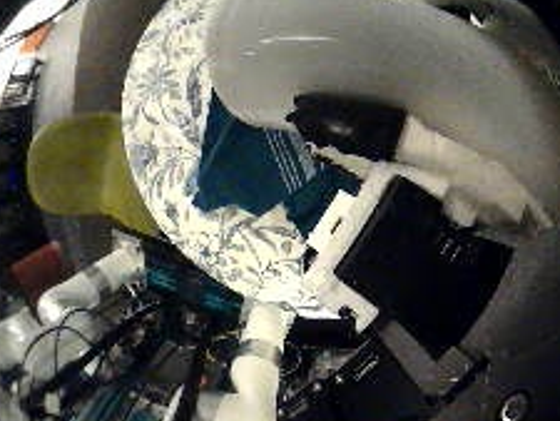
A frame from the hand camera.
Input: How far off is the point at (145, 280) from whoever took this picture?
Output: 0.508 metres
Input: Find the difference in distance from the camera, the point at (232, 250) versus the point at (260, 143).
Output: 0.125 metres
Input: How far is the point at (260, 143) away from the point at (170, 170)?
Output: 0.213 metres
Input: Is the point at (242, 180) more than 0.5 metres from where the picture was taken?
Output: no
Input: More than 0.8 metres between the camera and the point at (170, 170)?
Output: no
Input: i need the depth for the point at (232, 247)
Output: 0.356 metres
